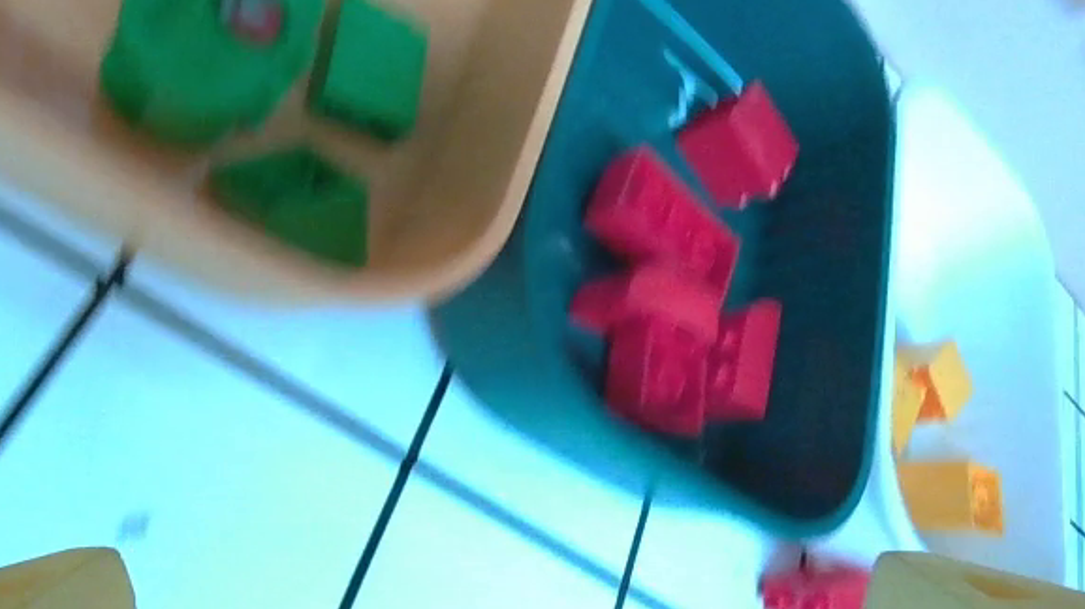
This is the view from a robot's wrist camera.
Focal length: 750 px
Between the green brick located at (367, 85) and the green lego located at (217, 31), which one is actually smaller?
The green brick.

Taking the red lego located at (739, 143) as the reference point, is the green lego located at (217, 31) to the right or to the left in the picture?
Left.

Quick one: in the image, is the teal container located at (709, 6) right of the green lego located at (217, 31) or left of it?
Right.

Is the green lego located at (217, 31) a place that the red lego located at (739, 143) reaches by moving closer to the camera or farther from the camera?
Closer.

